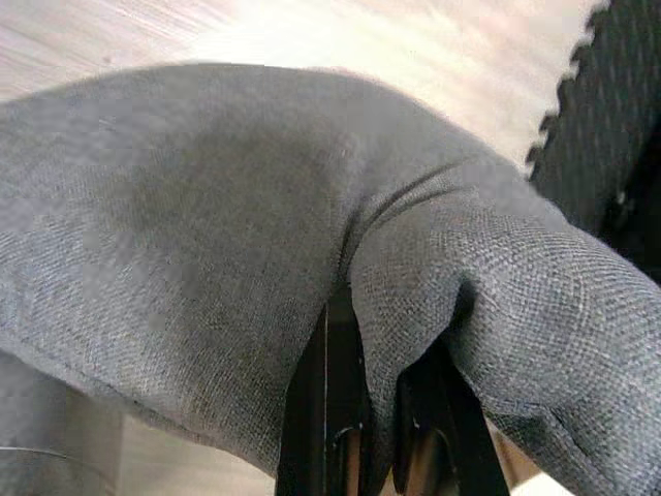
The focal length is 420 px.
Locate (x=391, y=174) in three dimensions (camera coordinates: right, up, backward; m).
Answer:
(0.017, 0.019, -0.119)

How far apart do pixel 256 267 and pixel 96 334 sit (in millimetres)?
36

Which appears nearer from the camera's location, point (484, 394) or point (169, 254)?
point (484, 394)

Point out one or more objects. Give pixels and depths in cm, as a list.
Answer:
- grey woven pillow (208, 228): 10.1 cm

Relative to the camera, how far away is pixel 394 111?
15.3 centimetres

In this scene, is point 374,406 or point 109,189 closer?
point 374,406

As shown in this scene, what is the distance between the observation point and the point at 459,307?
66mm

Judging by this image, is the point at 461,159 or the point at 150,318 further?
the point at 461,159

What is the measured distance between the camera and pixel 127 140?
11.5 centimetres

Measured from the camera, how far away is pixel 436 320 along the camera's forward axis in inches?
2.51

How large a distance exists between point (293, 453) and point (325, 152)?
0.313ft

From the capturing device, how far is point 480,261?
2.53 inches

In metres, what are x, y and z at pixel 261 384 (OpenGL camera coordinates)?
(-0.014, -0.028, -0.083)

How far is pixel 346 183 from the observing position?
121 mm

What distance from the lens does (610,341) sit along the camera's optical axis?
6.2cm

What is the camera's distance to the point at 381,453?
0.231ft

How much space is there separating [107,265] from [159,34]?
57.8 cm

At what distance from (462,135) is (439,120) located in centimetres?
1.8
